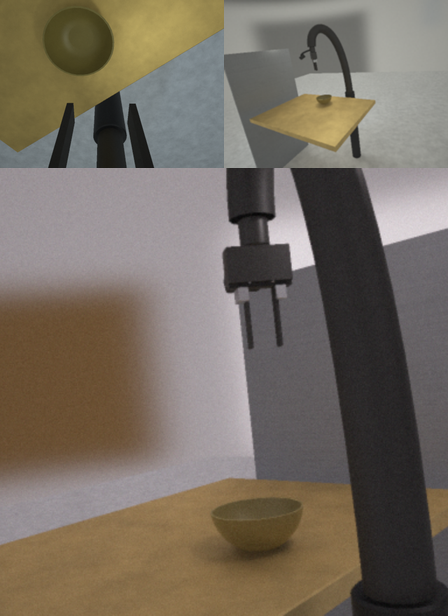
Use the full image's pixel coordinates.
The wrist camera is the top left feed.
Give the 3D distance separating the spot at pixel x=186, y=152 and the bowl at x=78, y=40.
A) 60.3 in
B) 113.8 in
A) 60.3 in
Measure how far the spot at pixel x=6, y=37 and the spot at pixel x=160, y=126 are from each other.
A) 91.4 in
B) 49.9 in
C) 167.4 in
B) 49.9 in
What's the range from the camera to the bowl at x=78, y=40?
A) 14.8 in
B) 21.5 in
A) 14.8 in
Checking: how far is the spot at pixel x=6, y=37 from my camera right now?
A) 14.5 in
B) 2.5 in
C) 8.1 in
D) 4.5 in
A) 14.5 in
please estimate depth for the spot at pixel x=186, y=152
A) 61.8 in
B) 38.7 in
A) 61.8 in
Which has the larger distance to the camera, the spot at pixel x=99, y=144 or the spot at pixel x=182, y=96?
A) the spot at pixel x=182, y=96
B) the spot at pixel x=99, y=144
A) the spot at pixel x=182, y=96
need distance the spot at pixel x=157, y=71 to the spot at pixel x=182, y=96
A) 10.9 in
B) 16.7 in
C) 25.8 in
A) 10.9 in
